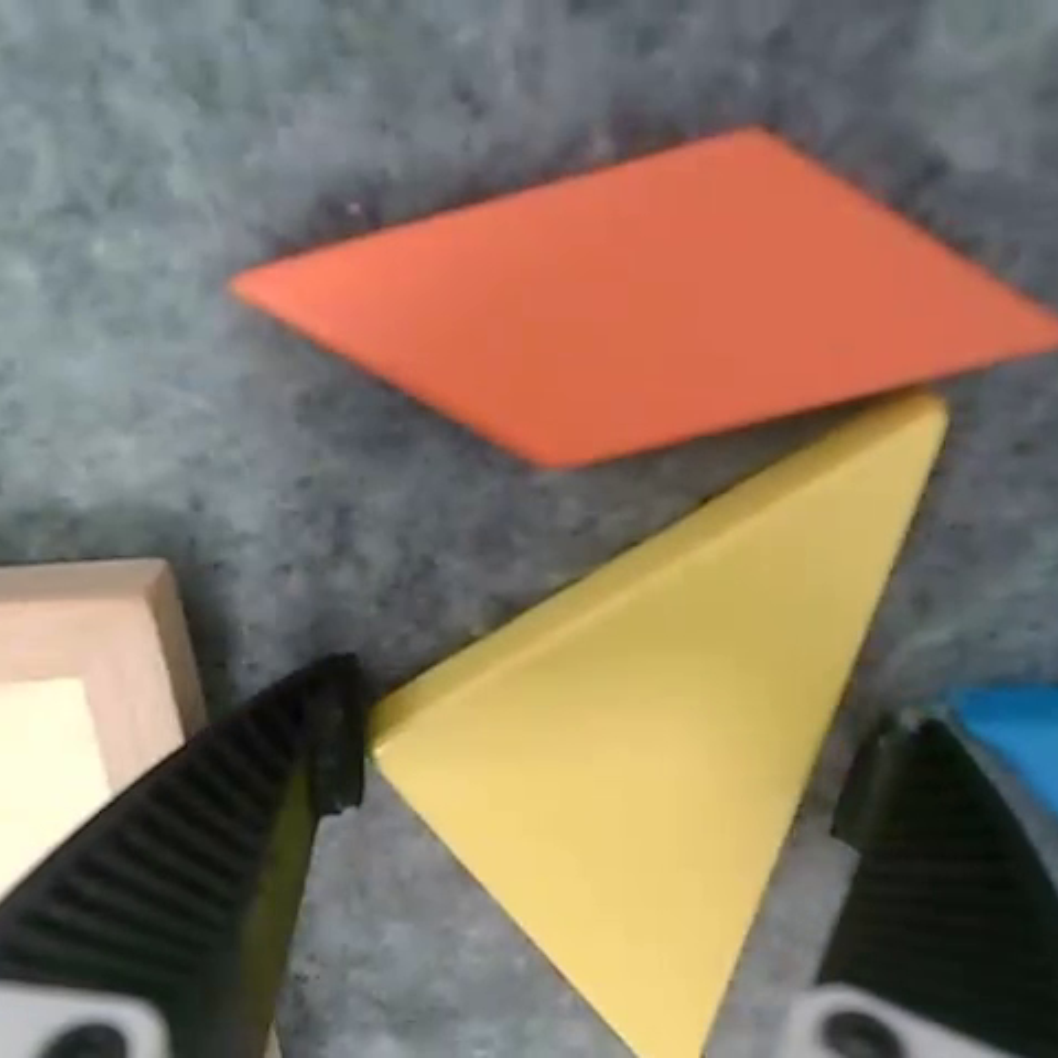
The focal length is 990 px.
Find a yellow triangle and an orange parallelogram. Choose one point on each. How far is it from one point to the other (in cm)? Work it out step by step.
Yellow triangle: at (682, 706), depth ≈ 10.8 cm
Orange parallelogram: at (660, 298), depth ≈ 9.0 cm
Difference across the image ≈ 4.1 cm
Depth difference = 10.8 - 9.0 = 1.8 cm
Distance = √(difference across the image² + depth difference²) = √(4.1² + 1.8²) = 4.5 cm
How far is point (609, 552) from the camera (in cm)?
10.9
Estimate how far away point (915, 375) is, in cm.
9.0
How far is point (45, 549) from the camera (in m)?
0.111
